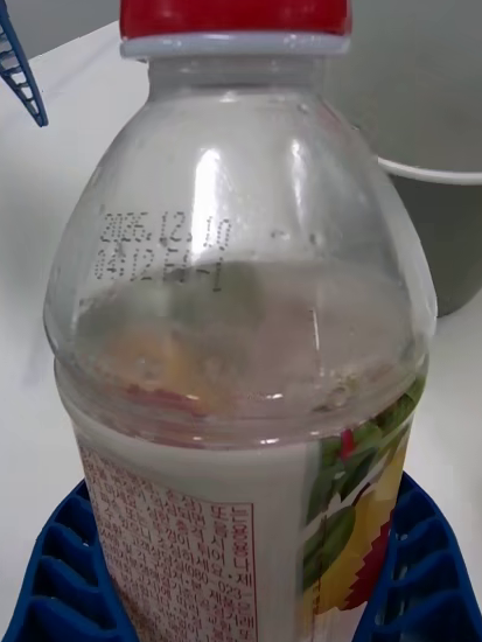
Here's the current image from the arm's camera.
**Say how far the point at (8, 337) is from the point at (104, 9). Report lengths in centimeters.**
Roughly 60.0 centimeters.

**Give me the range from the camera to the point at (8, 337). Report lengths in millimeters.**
Close to 503 millimeters.

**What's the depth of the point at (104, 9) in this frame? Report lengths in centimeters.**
I'd estimate 76.0 centimeters.

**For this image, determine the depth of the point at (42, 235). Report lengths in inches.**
About 22.2 inches from the camera.

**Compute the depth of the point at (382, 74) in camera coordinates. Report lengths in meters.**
Approximately 0.369 meters.

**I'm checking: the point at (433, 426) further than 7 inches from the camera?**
yes

